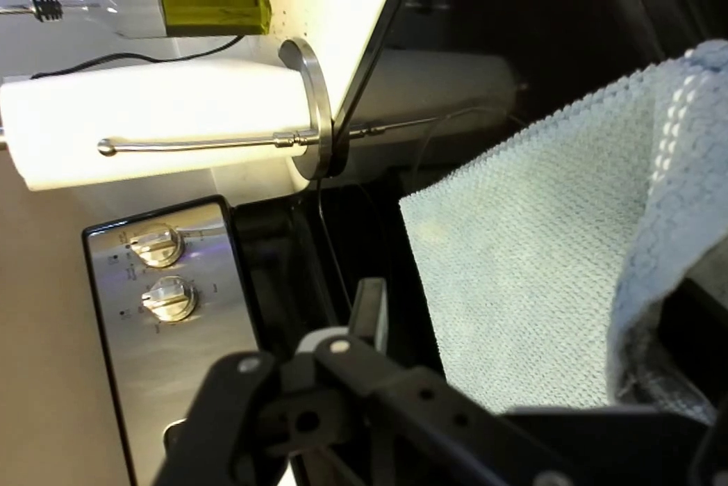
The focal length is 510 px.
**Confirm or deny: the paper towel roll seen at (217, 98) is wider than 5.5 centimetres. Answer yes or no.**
yes

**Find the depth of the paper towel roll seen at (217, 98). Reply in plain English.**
It's 54.2 centimetres away.

